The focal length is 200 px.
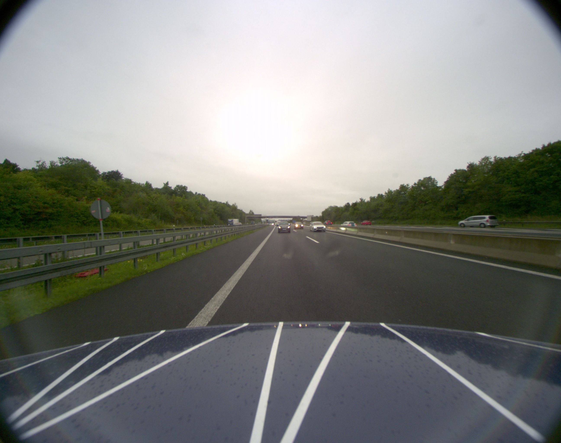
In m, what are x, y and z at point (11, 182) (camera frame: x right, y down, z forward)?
(-24.28, -3.71, 17.69)

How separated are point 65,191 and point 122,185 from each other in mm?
13757

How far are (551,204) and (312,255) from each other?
40.7m

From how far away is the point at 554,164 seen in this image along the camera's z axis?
28163 millimetres

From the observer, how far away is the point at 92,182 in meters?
52.0

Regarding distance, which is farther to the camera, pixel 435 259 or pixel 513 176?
pixel 513 176

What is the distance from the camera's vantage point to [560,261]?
3.04m

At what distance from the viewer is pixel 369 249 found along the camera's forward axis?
10.7 meters

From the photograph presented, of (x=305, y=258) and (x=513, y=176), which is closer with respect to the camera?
(x=305, y=258)

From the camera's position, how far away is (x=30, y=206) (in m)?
17.2

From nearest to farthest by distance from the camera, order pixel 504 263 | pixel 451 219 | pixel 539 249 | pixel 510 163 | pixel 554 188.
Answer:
pixel 539 249 < pixel 504 263 < pixel 554 188 < pixel 510 163 < pixel 451 219

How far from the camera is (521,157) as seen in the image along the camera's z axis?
106 ft

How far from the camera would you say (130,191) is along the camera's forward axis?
5892 centimetres

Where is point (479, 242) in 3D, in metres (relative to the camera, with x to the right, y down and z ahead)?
(7.57, 0.73, 7.53)

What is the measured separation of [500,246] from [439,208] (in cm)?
4803

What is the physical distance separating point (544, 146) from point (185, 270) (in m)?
51.1

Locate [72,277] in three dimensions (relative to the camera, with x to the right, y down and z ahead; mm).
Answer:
(-4925, 1258, 4639)

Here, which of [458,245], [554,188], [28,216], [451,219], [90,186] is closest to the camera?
[458,245]

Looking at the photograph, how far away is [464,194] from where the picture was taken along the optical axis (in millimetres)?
43920

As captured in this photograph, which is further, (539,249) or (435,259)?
(435,259)

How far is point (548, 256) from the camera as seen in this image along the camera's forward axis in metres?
3.18

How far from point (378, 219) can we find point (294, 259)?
67784 mm

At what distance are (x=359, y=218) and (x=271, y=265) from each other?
78.5 metres
